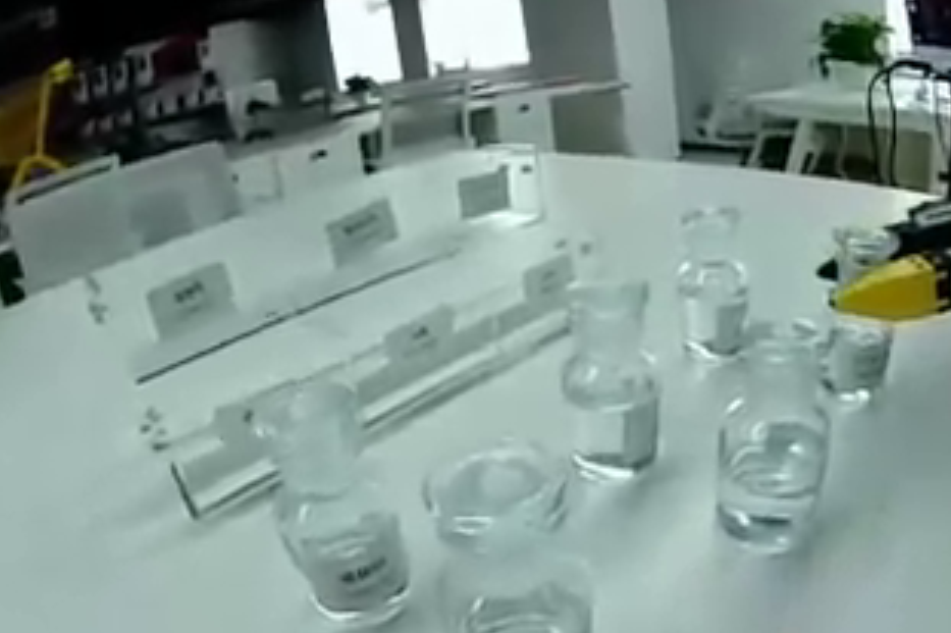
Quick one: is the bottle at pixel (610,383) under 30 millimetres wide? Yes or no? No.
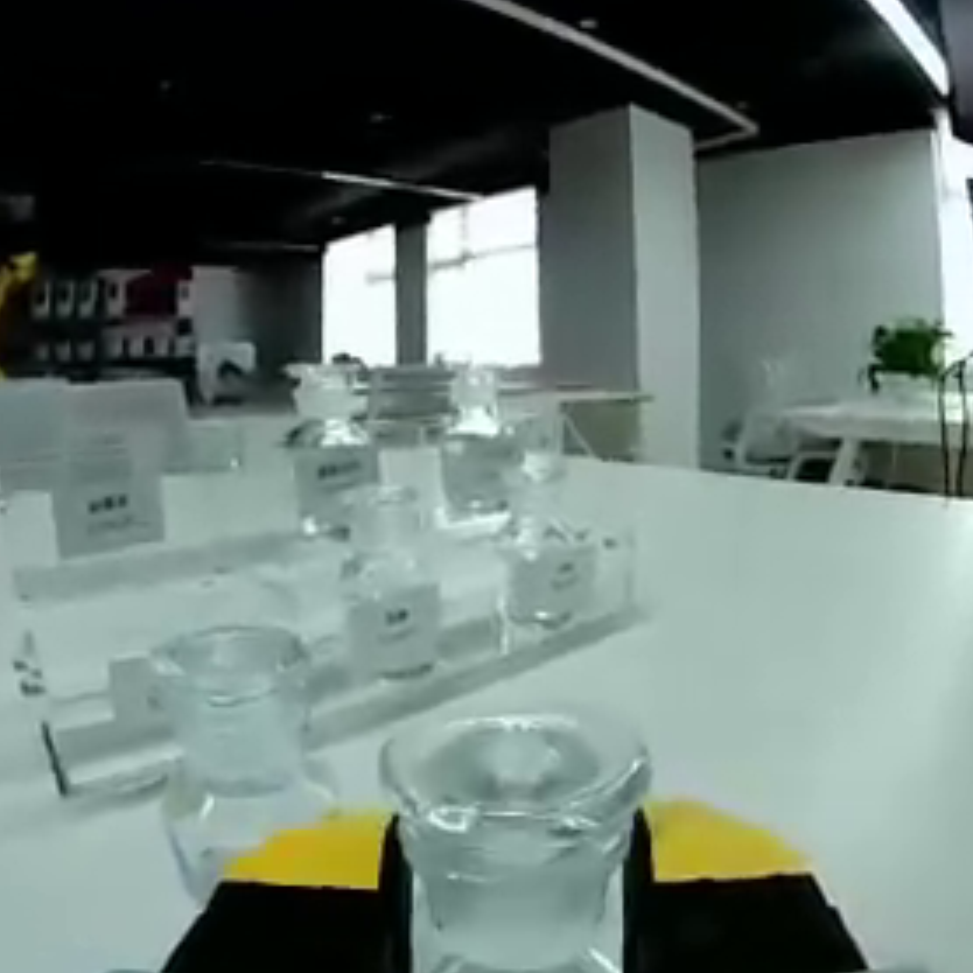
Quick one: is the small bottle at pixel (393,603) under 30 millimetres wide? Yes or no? No.
